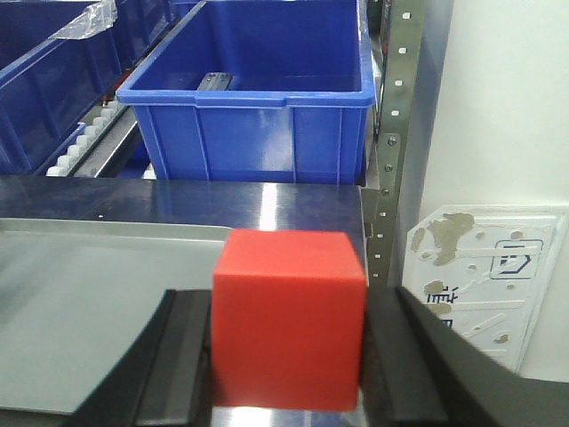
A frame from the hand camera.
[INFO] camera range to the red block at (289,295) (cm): 9.2
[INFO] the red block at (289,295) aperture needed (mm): 33
